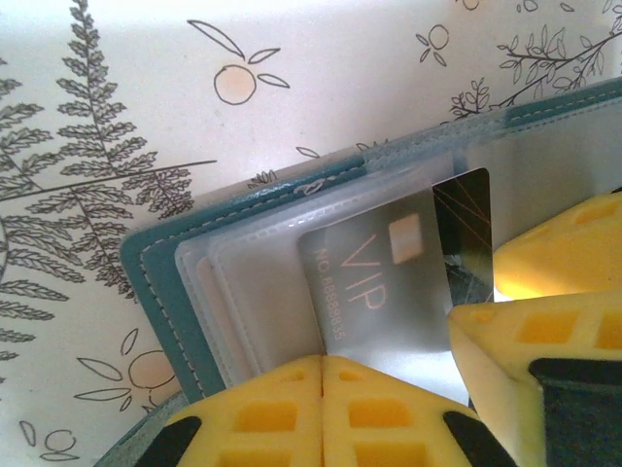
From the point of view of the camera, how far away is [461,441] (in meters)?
0.056

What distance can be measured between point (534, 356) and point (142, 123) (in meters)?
0.082

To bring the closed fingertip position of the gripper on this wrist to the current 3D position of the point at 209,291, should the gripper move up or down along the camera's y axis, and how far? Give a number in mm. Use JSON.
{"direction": "up", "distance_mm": 22}

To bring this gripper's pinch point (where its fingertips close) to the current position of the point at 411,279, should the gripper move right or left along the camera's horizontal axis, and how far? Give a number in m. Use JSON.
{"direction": "right", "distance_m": 0.023}

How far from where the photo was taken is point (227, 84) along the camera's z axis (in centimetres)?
7.7

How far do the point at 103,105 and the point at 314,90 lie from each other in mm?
43

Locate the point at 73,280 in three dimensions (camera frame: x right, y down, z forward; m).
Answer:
(-0.049, 0.009, 0.076)

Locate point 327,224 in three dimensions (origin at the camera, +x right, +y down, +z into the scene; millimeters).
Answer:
(3, -2, 86)

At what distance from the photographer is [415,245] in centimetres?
9.6

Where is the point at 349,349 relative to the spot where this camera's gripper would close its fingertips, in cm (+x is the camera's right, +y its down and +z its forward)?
(0.7, -0.5, 0.1)

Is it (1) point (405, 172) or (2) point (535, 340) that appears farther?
(1) point (405, 172)

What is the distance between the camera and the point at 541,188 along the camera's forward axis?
0.359ft

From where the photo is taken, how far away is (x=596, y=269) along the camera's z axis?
0.095 metres

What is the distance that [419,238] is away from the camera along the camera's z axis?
96 mm

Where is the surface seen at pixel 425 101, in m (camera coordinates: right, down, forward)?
(0.028, -0.034, 0.096)

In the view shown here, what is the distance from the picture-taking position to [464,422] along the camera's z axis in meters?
0.061

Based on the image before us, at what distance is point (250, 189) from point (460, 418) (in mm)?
60

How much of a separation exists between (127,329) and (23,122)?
45 mm

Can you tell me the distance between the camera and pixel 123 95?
71mm

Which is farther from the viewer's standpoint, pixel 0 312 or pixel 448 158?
pixel 448 158

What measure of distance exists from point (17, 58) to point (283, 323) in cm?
7.0

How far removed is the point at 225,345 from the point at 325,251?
0.031 metres

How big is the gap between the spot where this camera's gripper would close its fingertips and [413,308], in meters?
0.029

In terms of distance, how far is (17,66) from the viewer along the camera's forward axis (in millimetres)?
64

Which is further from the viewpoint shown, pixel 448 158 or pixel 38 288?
pixel 448 158
